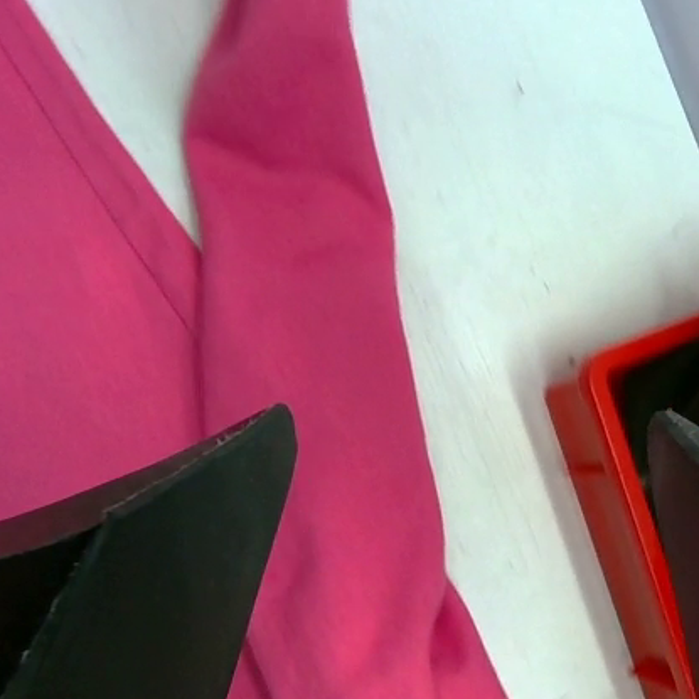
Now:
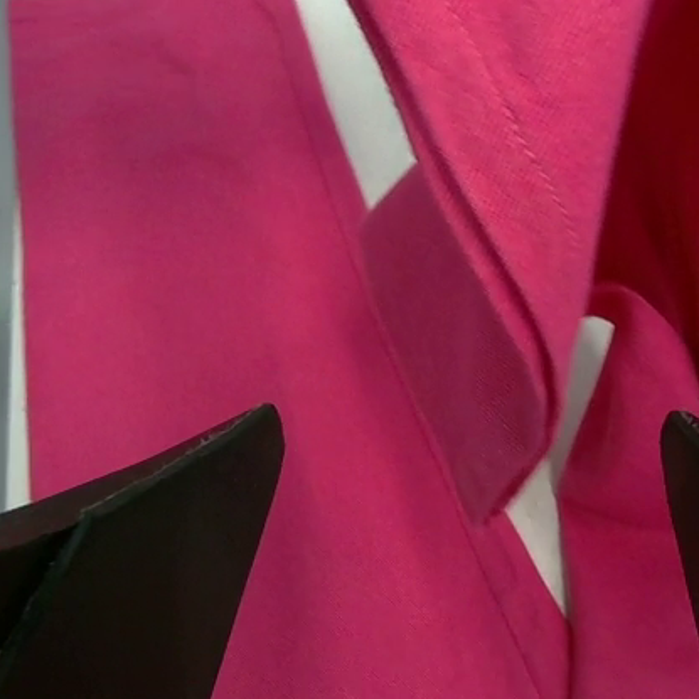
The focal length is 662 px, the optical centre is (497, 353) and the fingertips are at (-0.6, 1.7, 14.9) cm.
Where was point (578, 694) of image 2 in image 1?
[207, 297]
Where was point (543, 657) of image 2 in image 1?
[172, 272]
